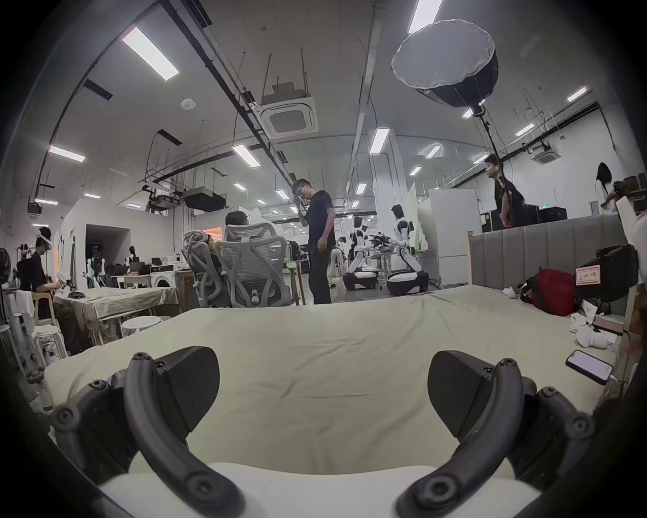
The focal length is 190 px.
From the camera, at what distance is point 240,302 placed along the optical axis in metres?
1.314

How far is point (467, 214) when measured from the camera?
2.769m

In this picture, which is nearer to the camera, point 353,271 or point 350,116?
point 353,271

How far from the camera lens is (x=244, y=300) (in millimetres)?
1322

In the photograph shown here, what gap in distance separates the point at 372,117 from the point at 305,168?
11.404 feet

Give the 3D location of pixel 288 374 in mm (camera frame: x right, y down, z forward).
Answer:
(-87, 285, 418)

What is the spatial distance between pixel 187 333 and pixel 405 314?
980mm

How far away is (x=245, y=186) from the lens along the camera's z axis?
744.5 cm

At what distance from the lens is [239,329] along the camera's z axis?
2.472ft

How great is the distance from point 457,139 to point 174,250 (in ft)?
39.031

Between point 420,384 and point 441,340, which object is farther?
point 441,340

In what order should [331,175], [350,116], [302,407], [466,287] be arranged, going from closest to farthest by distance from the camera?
[302,407] → [466,287] → [350,116] → [331,175]

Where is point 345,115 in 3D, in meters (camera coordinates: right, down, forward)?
(0.638, -4.358, 4.746)

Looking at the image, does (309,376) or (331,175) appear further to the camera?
(331,175)

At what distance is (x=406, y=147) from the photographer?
237.56 inches

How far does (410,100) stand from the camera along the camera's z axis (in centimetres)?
392.4

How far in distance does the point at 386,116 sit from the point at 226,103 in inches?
186.97

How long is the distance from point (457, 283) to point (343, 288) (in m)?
2.391

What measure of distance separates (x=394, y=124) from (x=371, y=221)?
3831 mm

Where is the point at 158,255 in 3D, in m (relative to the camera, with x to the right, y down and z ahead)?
(-5.829, -0.164, 5.108)

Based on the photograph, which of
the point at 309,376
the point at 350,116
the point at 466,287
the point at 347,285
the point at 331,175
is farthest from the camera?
the point at 331,175

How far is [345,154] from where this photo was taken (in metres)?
6.759

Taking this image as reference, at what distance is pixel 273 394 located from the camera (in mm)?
338
